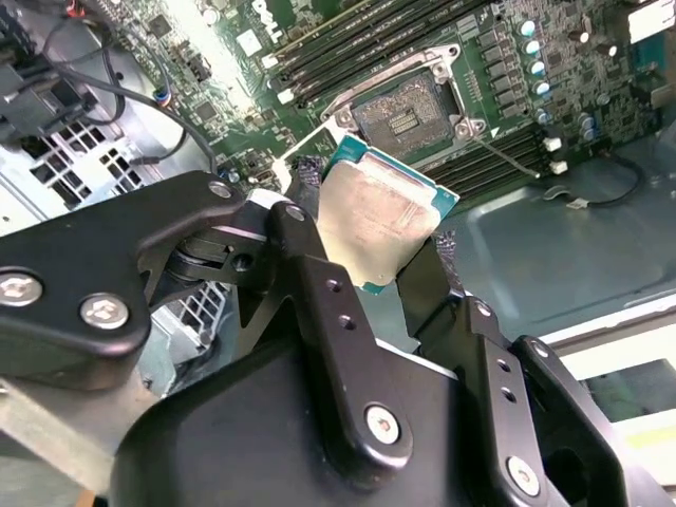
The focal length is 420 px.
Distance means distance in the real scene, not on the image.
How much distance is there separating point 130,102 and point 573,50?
310 millimetres

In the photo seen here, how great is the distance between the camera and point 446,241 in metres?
0.151

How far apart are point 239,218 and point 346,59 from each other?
20.6 cm

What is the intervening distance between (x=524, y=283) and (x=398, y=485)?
22.5 centimetres

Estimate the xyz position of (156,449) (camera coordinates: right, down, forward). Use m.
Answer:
(-0.022, 0.024, 0.051)

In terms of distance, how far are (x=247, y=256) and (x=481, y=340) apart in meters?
0.061

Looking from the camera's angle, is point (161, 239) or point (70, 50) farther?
point (70, 50)

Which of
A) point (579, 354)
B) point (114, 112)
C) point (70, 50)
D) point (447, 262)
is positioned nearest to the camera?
point (447, 262)

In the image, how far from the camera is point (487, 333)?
4.37 inches

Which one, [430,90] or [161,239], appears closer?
[161,239]

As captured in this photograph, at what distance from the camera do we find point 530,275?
262 millimetres

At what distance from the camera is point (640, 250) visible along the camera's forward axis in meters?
0.237

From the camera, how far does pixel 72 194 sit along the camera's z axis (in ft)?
0.885

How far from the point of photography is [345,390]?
6.3 centimetres

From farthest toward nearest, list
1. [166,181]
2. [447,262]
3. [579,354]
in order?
[579,354] → [447,262] → [166,181]

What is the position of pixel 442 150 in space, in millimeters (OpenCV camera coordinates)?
(78, -74, 309)

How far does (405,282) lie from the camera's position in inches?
6.05

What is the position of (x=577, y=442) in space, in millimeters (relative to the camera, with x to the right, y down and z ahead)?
(53, 42, 91)

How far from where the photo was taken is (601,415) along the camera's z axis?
9.7 cm

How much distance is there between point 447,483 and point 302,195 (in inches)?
3.44

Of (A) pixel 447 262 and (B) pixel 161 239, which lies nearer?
(B) pixel 161 239

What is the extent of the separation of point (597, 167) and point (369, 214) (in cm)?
24.4

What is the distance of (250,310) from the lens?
0.108 m
